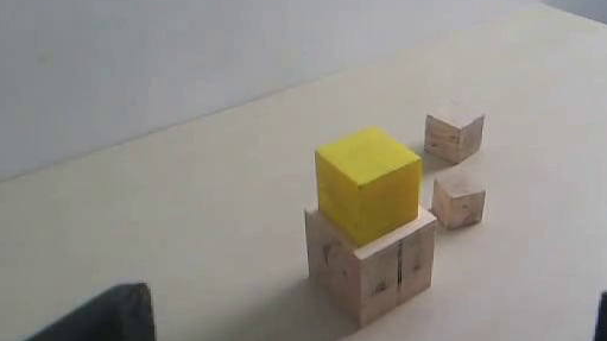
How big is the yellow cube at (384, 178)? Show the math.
Real size ~ 9.2 cm
Opposite edges: (318, 205), (421, 164)
Size in the image = sqrt((421 - 318)**2 + (205 - 164)**2) = 111 px
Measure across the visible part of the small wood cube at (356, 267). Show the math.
Real size ~ 10.7 cm
Opposite edges: (309, 268), (432, 266)
Size in the image = sqrt((432 - 309)**2 + (268 - 266)**2) = 123 px
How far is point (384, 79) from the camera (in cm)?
86.3
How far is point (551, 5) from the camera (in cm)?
114.3
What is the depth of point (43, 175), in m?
0.661
